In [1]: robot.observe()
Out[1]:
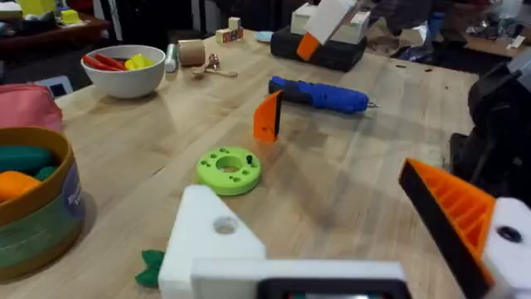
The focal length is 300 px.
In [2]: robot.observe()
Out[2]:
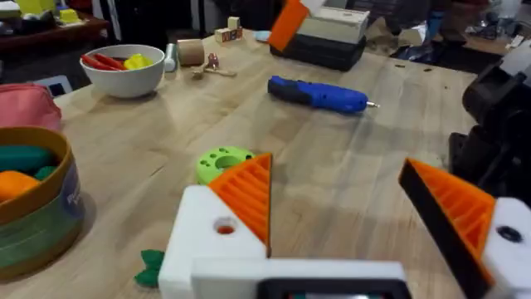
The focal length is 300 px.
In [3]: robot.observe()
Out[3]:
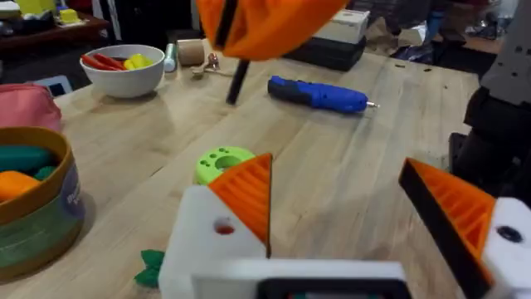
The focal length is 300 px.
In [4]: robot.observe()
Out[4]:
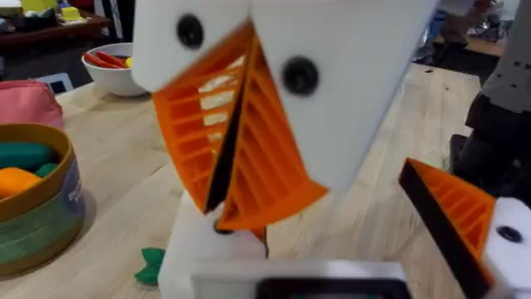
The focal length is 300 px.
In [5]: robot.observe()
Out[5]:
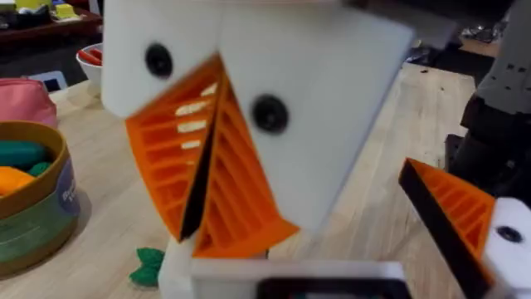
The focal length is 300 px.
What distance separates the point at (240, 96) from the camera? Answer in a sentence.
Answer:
Looking through the camera, the point at (240, 96) is about 91 mm away.
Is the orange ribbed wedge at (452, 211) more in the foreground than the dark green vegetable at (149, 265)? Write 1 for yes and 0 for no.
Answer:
1
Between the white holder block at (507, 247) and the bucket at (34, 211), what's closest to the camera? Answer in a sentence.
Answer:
Between the white holder block at (507, 247) and the bucket at (34, 211), the one closer to the camera is the white holder block.
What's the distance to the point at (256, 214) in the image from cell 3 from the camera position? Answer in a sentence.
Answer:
The camera sees the point at (256, 214) in the image from cell 3 at a depth of 149 mm.
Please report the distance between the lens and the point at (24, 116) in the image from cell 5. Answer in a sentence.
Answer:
The point at (24, 116) in the image from cell 5 sits 437 mm from the camera.
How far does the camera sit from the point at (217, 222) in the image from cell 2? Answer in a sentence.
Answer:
Measured from the camera, the point at (217, 222) in the image from cell 2 is 134 mm away.
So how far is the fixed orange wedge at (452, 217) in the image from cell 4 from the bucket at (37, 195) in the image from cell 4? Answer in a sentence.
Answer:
Measured in 3D, the distance from the fixed orange wedge at (452, 217) in the image from cell 4 to the bucket at (37, 195) in the image from cell 4 is 311 mm.
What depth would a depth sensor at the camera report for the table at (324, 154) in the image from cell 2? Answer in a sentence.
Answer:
The table at (324, 154) in the image from cell 2 lies at roughly 482 mm from the camera.
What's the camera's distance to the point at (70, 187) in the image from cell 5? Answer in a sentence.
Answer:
The point at (70, 187) in the image from cell 5 is at a depth of 303 mm.
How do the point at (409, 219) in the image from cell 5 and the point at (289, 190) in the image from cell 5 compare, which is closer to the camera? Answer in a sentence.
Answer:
Measured from the camera, the closer of the point at (409, 219) in the image from cell 5 and the point at (289, 190) in the image from cell 5 is the point at (289, 190) in the image from cell 5.
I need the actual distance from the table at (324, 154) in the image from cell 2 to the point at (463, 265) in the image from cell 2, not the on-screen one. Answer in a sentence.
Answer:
The vector from the table at (324, 154) in the image from cell 2 to the point at (463, 265) in the image from cell 2 has a length of 344 mm.
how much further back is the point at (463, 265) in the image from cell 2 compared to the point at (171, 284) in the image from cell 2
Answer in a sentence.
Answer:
The distance from the camera to the point at (463, 265) in the image from cell 2 exceeds that to the point at (171, 284) in the image from cell 2 by 28 mm.
